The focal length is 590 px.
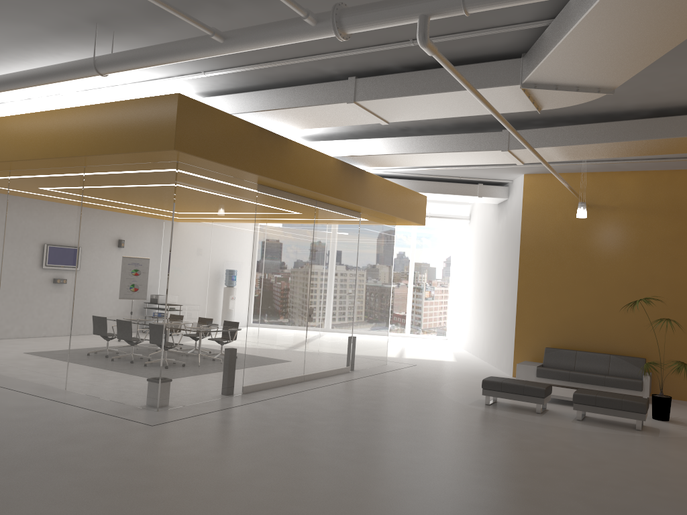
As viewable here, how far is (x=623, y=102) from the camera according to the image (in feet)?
26.1

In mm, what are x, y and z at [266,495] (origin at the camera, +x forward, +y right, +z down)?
(5052, -652, 2020)

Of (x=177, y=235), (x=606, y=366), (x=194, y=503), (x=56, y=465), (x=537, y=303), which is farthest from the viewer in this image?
(x=537, y=303)

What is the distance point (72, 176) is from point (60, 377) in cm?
298

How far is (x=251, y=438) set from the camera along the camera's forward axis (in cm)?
678

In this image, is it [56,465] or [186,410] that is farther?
[186,410]

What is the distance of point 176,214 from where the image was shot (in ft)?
25.9

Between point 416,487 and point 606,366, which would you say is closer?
point 416,487

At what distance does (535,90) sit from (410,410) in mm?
4836

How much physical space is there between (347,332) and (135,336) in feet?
16.4

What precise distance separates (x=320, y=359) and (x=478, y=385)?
10.4 feet

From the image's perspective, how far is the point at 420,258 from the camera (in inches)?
836

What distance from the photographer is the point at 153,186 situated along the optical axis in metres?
8.02

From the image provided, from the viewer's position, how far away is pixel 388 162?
10726 mm

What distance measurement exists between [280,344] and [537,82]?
232 inches

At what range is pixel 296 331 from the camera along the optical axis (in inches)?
412

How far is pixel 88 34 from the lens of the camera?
6882 millimetres

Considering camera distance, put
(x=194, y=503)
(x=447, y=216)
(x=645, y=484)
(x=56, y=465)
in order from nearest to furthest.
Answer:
(x=194, y=503), (x=56, y=465), (x=645, y=484), (x=447, y=216)

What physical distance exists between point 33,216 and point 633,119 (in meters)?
9.00

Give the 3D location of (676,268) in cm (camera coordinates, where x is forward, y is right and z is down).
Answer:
(1165, 653, 22)

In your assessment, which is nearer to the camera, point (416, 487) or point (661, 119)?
point (416, 487)

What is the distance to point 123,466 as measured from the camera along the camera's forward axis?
5532mm

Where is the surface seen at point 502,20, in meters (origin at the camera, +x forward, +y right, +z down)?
(5.80, 1.55, -2.31)
